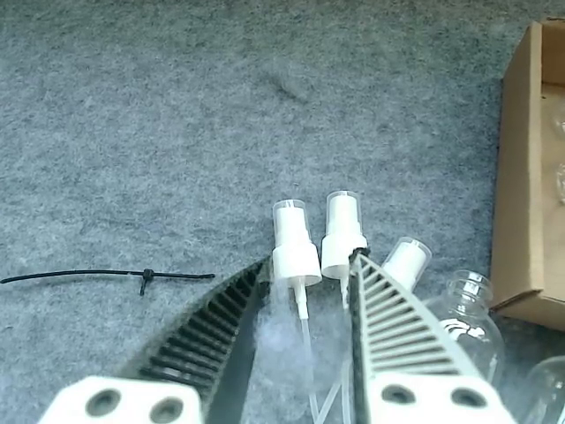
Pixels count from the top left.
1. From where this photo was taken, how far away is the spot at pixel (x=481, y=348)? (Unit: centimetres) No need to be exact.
approximately 18 cm
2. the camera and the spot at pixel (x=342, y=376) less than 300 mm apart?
yes
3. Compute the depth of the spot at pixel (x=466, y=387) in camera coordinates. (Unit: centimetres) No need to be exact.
approximately 7 cm
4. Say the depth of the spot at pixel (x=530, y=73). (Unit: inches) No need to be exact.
approximately 8 in
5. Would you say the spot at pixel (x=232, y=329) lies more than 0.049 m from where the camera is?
yes
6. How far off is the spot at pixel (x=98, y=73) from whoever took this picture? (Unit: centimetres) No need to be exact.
approximately 27 cm
